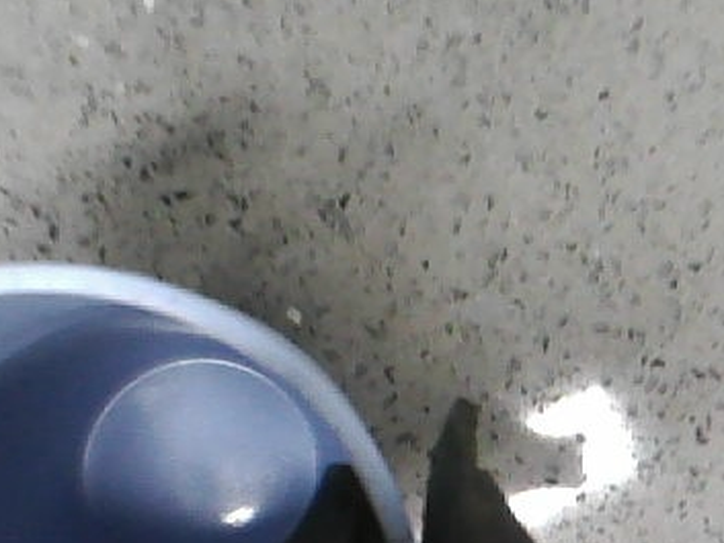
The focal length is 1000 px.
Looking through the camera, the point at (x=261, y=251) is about 8.3 in away.
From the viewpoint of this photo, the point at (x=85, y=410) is 7.6 in away.
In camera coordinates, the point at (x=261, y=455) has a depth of 8.0 in.
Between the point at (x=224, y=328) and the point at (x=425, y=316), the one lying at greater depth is the point at (x=425, y=316).
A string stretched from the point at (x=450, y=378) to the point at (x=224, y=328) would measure 4.4 in.
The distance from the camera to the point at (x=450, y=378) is 8.3 in.
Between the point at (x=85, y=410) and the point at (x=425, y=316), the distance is 2.8 in.
